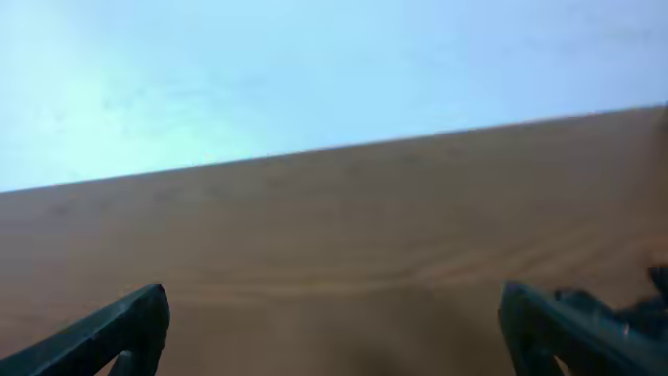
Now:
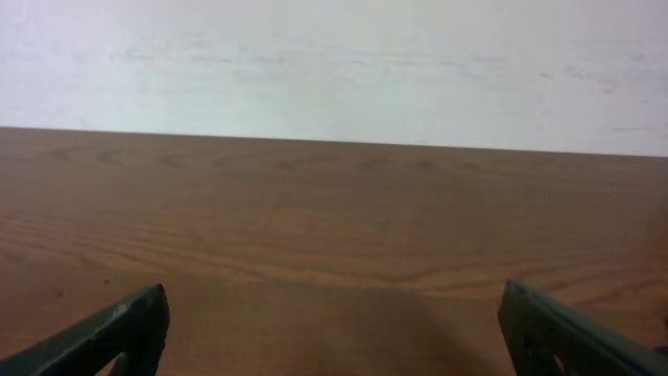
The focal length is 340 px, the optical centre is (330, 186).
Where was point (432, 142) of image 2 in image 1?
[413, 134]
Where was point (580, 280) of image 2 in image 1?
[568, 247]
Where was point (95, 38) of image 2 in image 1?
[72, 92]
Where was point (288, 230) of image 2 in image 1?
[285, 246]
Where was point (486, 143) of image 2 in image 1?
[465, 125]
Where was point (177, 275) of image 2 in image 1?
[187, 309]
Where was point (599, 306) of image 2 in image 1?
[587, 269]
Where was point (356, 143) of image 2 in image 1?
[340, 148]
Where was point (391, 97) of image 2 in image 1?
[365, 98]
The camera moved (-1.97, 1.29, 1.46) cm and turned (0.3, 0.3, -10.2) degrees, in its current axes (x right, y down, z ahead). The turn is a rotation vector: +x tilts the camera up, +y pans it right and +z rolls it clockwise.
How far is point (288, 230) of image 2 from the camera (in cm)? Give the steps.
Same point in image 1: (285, 246)
Lens distortion: small
Without the rotation = (285, 246) rotated by (-0.3, -0.3, 10.2) degrees = (273, 239)
Disparity in x = 273 - 288 = -15 px
Pixels from centre = 273 - 330 = -57 px
Depth = (focal length * move right - pixels from centre * move ahead) / disparity = (340 * (-1.97) - (-57) * 1.46) / (-15) = (-669.8 - (-83.22)) / (-15) = -586.58 / (-15) = 39.1 cm
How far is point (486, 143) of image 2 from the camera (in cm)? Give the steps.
Same point in image 1: (465, 125)
Lens distortion: small
Without the rotation = (465, 125) rotated by (-0.3, -0.3, 10.2) degrees = (471, 152)
Disparity in x = 471 - 486 = -15 px
Pixels from centre = 471 - 330 = 141 px
Depth = (focal length * move right - pixels from centre * move ahead) / disparity = (340 * (-1.97) - 141 * 1.46) / (-15) = (-669.8 - 205.86) / (-15) = -875.66 / (-15) = 58.4 cm
